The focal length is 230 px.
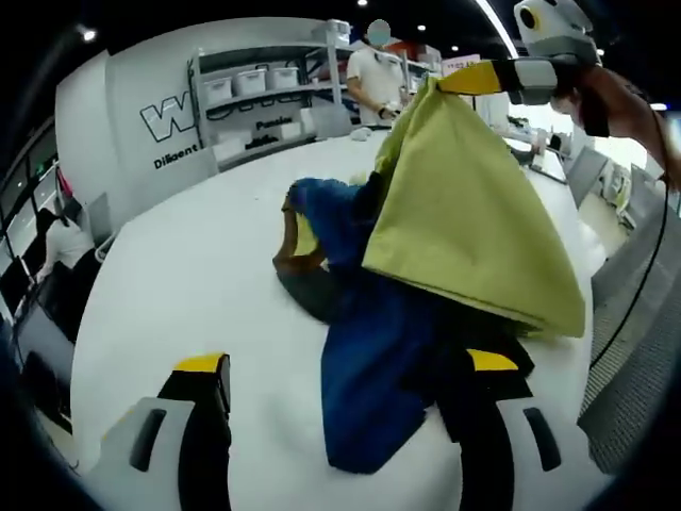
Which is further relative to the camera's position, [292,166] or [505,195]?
[292,166]

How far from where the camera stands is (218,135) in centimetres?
175.8

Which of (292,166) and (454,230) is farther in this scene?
(292,166)

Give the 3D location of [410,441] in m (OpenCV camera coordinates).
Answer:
(0.038, 0.110, 0.096)

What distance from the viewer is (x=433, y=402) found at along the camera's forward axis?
0.11 metres

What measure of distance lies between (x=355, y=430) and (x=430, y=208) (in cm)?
13.7

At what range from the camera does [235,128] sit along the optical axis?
6.907 ft

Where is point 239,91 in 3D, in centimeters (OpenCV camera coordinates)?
(-98.6, -153.0, 152.4)

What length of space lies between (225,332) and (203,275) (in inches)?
4.50

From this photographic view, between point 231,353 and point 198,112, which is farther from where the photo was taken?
point 198,112

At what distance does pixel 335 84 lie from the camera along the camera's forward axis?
6.689 feet

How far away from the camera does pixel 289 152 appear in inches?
37.19

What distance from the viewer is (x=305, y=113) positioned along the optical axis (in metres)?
2.06

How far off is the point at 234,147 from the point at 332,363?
2.16 metres

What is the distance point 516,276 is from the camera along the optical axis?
110mm

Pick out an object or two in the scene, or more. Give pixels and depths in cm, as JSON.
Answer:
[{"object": "lifted yellow-green garment", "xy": [468, 225], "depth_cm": 12.1}]

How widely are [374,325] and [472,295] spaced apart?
69mm

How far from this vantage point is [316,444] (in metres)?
0.10
